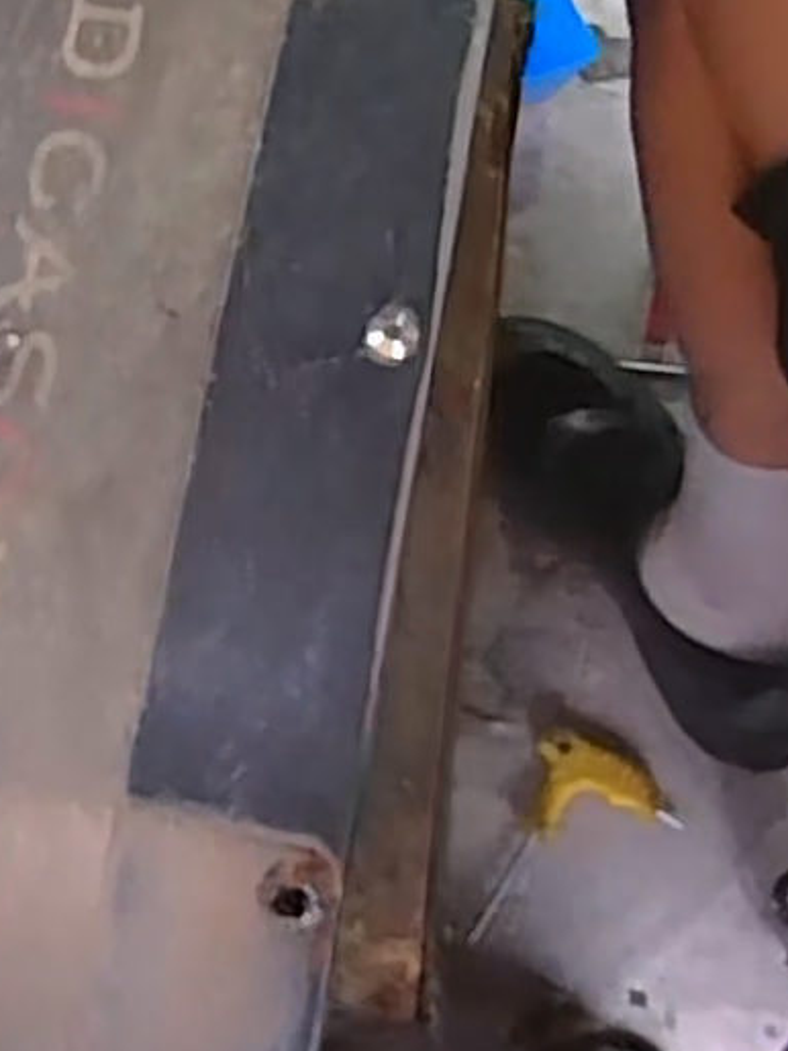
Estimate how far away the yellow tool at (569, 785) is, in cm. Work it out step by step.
Edges: (466, 943), (678, 819)
True size across the line of sight ≈ 13.1 cm
Apparent size = √((678 - 466)² + (943 - 819)²) = 246 px
Focal length ≈ 1470 px
Depth = focal length × true size / apparent size = 1470 × 13.1 / 246 = 78.3 cm
